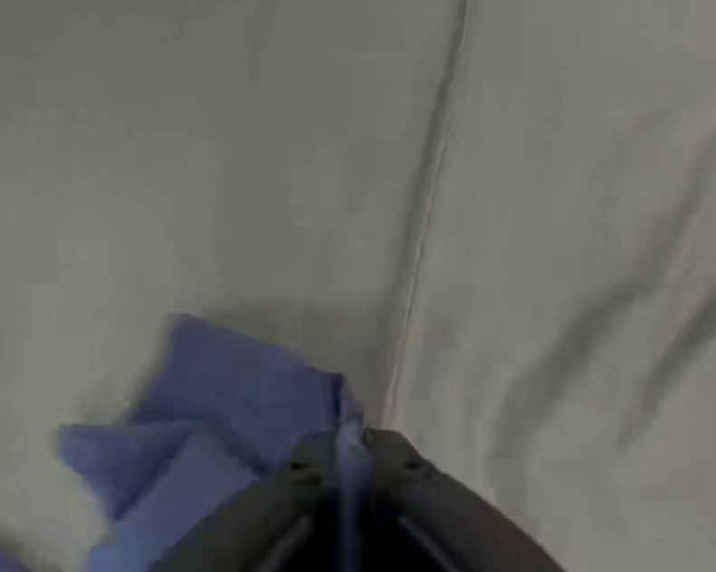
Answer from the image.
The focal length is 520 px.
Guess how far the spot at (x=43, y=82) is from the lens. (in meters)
0.394 meters or so.
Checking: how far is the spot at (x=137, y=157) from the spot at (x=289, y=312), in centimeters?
~16.9 centimeters
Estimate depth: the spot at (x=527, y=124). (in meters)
That's 0.310 meters.
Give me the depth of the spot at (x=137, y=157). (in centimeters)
About 33.3 centimeters.
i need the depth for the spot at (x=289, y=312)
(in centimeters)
I'd say 27.0 centimeters.
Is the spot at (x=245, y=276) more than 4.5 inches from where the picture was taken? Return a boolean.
True
